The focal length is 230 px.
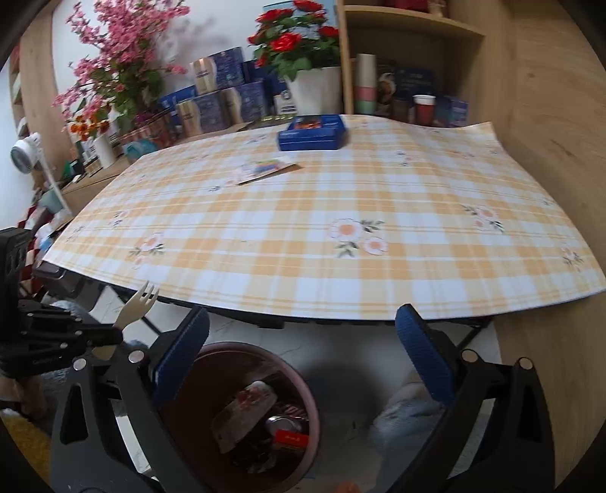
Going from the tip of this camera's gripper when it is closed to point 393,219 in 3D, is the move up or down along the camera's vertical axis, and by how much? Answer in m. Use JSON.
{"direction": "up", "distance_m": 0.065}

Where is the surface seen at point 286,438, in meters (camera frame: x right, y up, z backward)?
(-0.027, -0.314, -0.277)

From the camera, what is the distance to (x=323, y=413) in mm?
497

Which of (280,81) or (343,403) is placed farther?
(280,81)

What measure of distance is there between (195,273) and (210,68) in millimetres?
858

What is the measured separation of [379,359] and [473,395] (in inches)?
25.20

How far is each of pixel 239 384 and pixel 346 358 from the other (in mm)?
321

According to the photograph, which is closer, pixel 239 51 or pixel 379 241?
pixel 379 241

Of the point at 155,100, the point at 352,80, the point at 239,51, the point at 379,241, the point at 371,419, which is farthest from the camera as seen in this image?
the point at 155,100

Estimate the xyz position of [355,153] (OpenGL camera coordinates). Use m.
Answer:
(0.098, 0.170, -0.413)

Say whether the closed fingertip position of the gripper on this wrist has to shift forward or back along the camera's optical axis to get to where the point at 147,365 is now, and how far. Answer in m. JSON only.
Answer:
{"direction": "back", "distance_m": 0.070}

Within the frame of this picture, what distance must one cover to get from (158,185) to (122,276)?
271 mm

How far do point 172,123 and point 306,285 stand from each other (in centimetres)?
100.9

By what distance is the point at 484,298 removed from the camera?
169 mm

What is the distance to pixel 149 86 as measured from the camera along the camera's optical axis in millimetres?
803

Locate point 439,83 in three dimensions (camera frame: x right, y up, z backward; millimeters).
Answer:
(549, 646, -658)

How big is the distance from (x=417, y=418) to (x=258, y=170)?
46.8cm

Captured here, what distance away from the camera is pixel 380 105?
0.60 metres

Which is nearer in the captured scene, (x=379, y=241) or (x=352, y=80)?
(x=379, y=241)

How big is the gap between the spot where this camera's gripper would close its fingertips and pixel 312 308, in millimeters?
66

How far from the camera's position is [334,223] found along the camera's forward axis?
0.881ft

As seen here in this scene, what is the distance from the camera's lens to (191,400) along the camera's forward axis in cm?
31.7

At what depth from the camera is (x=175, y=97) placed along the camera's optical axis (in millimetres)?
821

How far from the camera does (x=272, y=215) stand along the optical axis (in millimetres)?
293

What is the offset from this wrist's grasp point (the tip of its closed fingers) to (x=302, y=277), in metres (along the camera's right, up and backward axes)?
(-0.002, 0.004, -0.088)

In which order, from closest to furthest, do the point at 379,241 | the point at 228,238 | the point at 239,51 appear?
1. the point at 379,241
2. the point at 228,238
3. the point at 239,51

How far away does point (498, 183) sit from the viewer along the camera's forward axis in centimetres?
31.0
